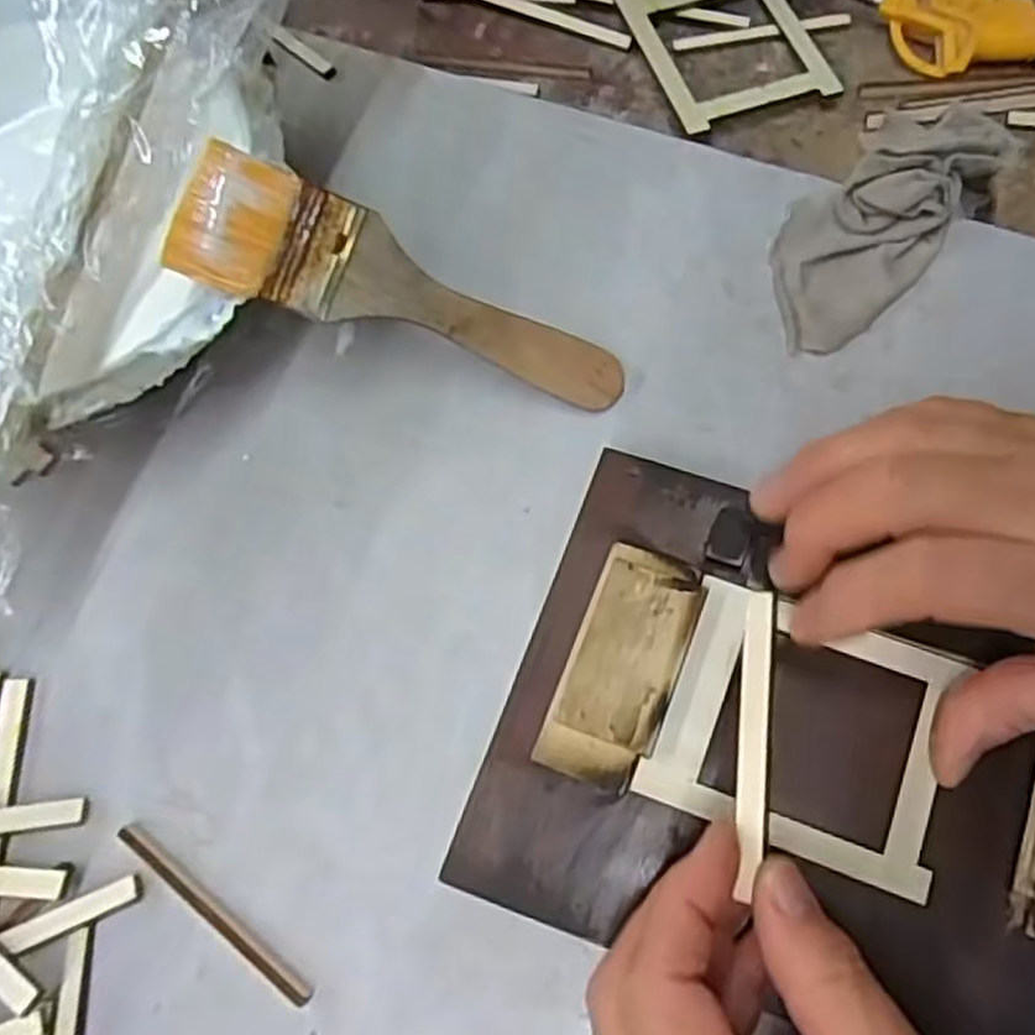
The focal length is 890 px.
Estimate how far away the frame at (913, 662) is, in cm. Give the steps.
Edge pixels: (631, 778), (930, 892)
Real size parallel to the image plane ≈ 9.9 cm
Size in the image = √((930 - 631)² + (892 - 778)²) = 320 px
Distance = focal length · real size / size in the image = 890 · 9.9 / 320 = 27.5 cm
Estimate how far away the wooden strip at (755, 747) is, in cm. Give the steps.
Edge pixels: (761, 590), (747, 907)
Real size parallel to the image plane ≈ 8.5 cm
Size in the image = √((761 - 747)² + (907 - 590)²) = 317 px
Distance = focal length · real size / size in the image = 890 · 8.5 / 317 = 23.9 cm
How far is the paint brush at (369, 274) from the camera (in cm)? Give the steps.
Edge pixels: (179, 197), (622, 393)
Real size parallel to the image plane ≈ 16.4 cm
Size in the image = √((622 - 179)² + (393 - 197)²) = 484 px
Distance = focal length · real size / size in the image = 890 · 16.4 / 484 = 30.2 cm
